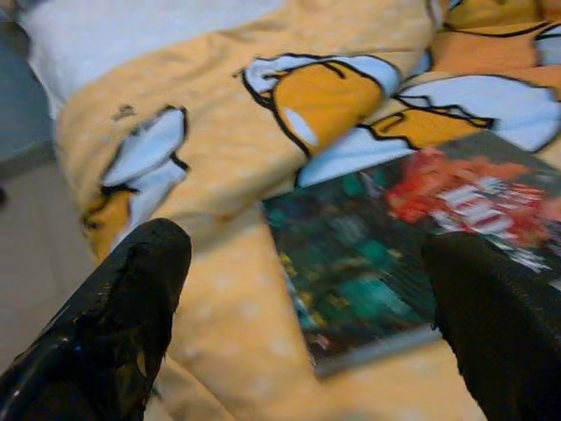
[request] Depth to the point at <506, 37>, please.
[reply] approximately 43.0 cm
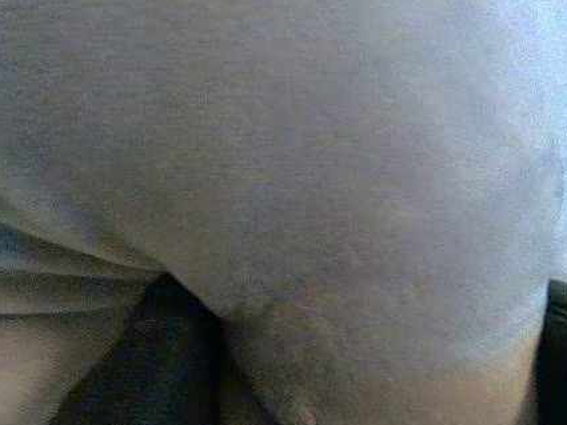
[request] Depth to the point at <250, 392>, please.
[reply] approximately 7.5 cm
